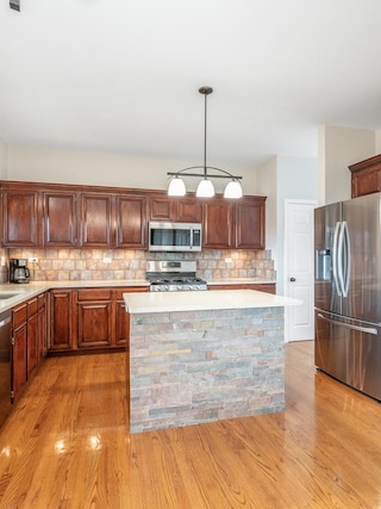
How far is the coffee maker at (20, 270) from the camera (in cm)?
419.1
